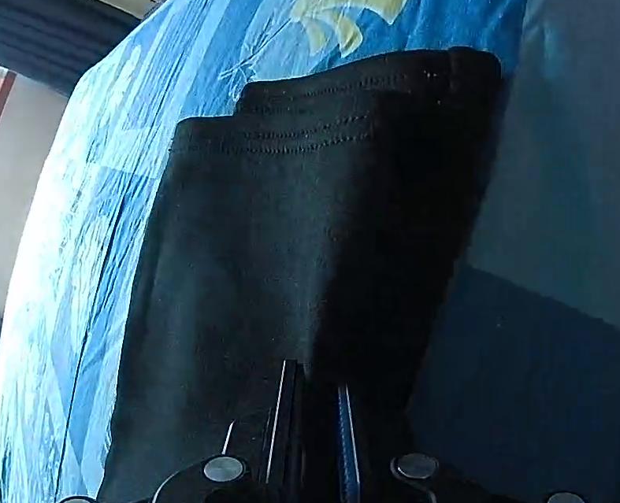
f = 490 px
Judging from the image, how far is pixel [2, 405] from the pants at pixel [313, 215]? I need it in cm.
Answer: 125.9 cm
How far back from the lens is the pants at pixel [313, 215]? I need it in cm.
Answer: 13.8 cm
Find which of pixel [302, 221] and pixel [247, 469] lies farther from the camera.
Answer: Pixel [302, 221]
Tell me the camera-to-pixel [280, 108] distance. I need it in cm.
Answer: 17.0 cm
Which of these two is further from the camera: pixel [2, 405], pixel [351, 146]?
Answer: Pixel [2, 405]
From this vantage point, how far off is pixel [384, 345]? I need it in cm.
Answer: 12.3 cm
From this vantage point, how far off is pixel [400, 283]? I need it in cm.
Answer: 12.3 cm
